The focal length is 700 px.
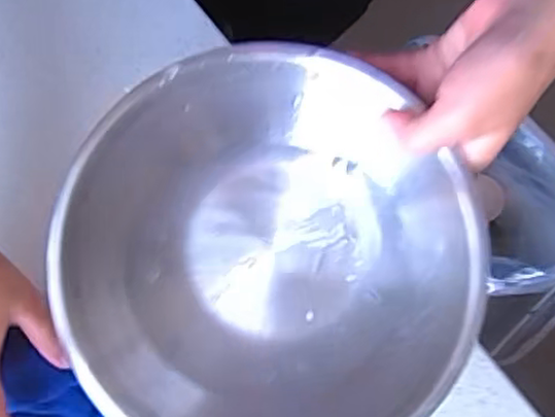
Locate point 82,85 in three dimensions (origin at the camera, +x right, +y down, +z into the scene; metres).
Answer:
(-0.147, -0.093, 0.521)

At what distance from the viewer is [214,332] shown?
42.6cm

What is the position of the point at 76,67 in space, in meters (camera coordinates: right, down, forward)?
(-0.153, -0.107, 0.523)

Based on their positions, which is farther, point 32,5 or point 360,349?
point 32,5

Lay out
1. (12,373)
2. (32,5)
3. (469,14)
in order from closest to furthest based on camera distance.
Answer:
(469,14), (12,373), (32,5)

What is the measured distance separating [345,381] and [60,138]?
0.27 metres

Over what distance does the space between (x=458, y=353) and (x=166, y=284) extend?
172 millimetres

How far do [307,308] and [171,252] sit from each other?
88 mm

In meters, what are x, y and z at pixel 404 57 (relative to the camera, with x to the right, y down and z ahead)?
(0.067, -0.081, 0.374)

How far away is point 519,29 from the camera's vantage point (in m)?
0.31

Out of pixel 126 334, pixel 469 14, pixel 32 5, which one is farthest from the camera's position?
pixel 32 5

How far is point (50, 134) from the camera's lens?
1.695 feet

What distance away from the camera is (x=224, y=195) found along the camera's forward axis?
423mm

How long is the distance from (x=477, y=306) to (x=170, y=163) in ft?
0.60

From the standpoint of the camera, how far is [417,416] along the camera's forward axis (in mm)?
355

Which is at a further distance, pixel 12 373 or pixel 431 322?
pixel 12 373

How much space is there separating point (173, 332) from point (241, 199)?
0.292 feet

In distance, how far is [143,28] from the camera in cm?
52.2

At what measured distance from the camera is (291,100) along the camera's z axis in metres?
0.40

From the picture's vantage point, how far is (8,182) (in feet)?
1.67

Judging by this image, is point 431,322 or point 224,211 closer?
point 431,322

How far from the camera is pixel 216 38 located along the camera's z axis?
51.5 centimetres

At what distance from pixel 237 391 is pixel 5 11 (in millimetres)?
335
